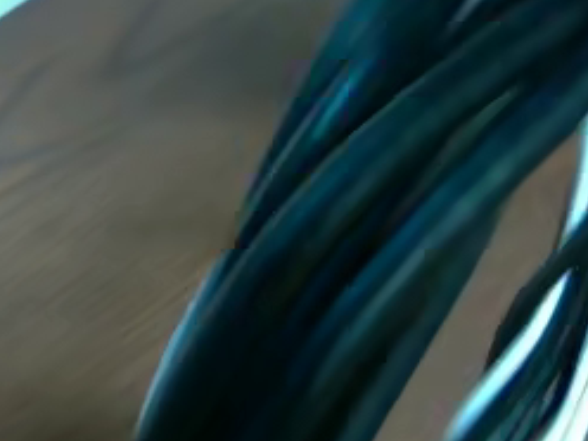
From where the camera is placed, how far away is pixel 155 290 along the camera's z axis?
39.9 cm

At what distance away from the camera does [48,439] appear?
1.138 ft

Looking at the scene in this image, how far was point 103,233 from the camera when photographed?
420 millimetres

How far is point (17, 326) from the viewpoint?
0.384m

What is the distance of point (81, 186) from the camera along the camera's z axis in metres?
0.441

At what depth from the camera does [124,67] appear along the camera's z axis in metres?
0.499

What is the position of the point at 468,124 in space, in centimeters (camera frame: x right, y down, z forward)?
(1.7, -1.0, 8.8)

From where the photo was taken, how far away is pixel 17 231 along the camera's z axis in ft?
1.379

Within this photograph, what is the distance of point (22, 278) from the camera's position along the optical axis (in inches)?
15.80

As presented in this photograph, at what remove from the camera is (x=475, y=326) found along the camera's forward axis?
391 mm

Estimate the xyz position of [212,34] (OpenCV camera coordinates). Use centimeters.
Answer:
(-5.6, -12.1, 51.6)
